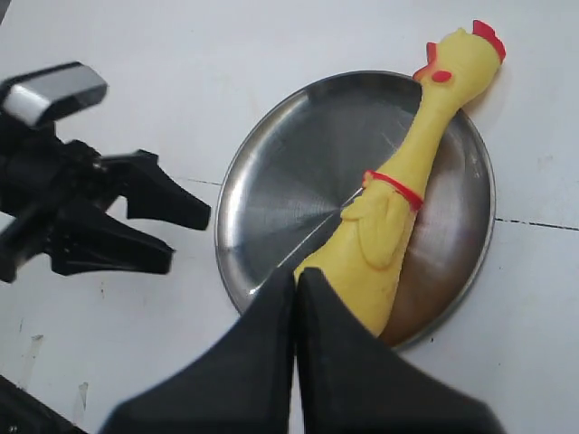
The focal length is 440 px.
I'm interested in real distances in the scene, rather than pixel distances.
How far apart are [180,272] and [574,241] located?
0.355 m

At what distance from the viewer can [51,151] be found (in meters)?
0.292

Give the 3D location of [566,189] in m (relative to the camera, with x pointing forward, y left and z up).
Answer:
(0.323, -0.200, 0.007)

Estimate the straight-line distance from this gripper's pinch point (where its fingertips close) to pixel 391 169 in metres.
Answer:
0.222

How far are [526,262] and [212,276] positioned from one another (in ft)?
0.921

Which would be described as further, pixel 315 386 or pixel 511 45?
pixel 511 45

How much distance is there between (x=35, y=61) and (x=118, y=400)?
593 millimetres

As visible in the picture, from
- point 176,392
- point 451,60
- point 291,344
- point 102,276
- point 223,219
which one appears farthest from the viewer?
point 102,276

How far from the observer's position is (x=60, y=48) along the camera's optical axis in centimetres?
73.7

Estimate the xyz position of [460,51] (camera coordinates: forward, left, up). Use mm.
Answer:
(344, -131, 112)

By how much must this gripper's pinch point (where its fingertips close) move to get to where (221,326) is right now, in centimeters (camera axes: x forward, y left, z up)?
(30.8, 6.6, -8.9)

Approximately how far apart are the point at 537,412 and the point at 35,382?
1.720ft

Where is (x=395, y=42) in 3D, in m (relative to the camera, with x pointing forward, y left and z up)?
(0.430, -0.103, 0.150)

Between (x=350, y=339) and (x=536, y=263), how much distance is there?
0.951 ft

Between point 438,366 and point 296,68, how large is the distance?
1.051ft

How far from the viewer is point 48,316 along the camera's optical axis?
1.816 feet

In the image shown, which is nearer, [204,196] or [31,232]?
[31,232]

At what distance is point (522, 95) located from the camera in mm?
358

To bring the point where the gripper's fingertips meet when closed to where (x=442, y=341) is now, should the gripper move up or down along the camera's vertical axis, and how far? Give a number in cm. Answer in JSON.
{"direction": "down", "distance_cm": 7.2}

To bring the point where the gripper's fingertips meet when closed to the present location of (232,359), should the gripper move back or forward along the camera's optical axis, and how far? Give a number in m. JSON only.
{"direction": "back", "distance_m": 0.048}

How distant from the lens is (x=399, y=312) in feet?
1.148

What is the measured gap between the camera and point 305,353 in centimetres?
8.7

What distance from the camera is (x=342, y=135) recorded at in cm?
42.3

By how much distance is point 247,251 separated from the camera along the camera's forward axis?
0.430 meters

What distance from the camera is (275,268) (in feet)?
1.361

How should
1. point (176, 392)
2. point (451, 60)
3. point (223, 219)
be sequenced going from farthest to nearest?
1. point (223, 219)
2. point (451, 60)
3. point (176, 392)

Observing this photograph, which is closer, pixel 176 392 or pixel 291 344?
pixel 176 392
